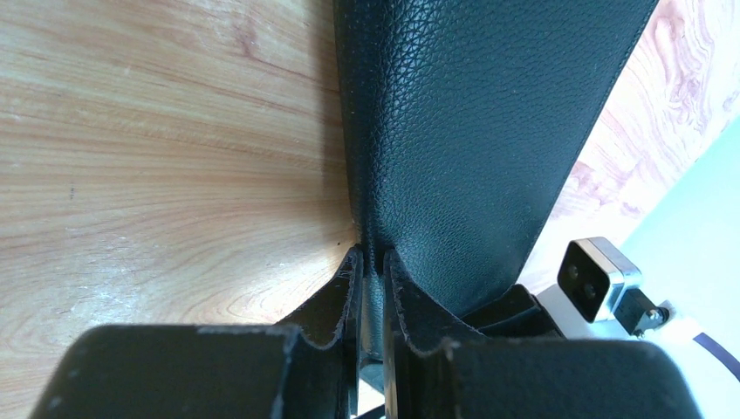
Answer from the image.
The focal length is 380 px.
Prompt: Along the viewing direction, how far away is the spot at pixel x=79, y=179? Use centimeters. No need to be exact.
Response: I'd say 8 centimeters.

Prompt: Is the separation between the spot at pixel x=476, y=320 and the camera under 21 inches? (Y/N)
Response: Y

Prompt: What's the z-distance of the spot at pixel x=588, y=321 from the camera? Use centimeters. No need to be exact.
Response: Roughly 24 centimeters.

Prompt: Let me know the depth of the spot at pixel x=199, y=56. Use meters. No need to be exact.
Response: Looks like 0.08 meters.

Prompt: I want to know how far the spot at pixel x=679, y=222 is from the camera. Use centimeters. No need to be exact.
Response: Looks like 64 centimeters.

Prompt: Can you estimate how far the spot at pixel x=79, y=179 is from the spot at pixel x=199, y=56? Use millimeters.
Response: roughly 38 millimeters

